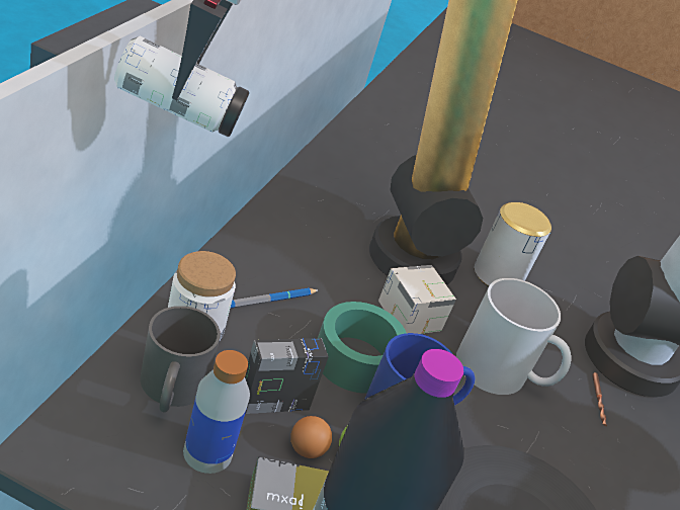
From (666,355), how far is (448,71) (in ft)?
1.530

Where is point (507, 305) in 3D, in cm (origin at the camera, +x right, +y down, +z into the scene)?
(20.9, 6.3, 105.4)

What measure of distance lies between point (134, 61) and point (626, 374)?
71.3 cm

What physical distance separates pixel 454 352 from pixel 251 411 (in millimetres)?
295

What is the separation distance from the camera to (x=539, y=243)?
1142mm

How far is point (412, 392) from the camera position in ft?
1.901

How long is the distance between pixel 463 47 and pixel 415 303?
30.7 cm

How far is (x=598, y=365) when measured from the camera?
1.107 meters

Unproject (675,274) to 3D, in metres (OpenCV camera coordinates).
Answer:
(0.406, 0.024, 1.020)

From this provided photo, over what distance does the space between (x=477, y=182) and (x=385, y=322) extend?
0.488 meters

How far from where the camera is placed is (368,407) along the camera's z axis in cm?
60.9

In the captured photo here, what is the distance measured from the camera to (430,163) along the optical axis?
1057 millimetres

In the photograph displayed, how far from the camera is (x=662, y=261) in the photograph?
105.1cm

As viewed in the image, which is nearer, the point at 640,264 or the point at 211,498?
the point at 211,498

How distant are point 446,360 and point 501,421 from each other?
449 mm

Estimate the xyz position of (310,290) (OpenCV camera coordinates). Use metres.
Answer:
(-0.038, 0.046, 1.070)

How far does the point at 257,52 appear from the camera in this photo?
4.705ft

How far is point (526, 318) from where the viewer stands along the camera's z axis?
41.47 inches

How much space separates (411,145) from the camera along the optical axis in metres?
1.456
